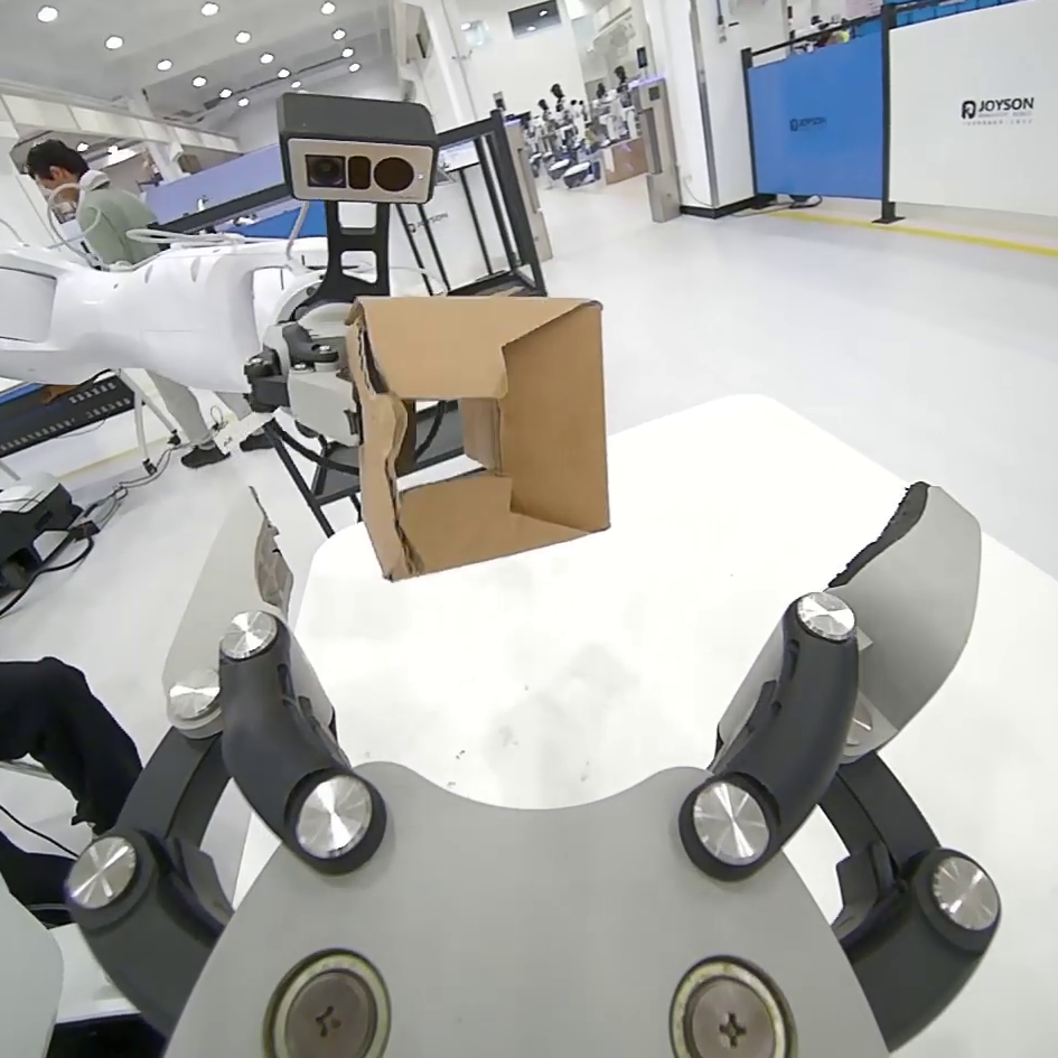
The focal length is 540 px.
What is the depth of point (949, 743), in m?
0.297
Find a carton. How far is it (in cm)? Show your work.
Location: (495, 433)
Opposite edges: (470, 296), (482, 561)
Span in the image = √((482 - 470)² + (561 - 296)²) = 265 px
Actual span ≈ 8.2 cm
Depth = focal length · actual span / span in the image = 540 · 8.2 / 265 = 16.7 cm
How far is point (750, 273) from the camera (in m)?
3.074
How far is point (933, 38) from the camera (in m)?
2.493
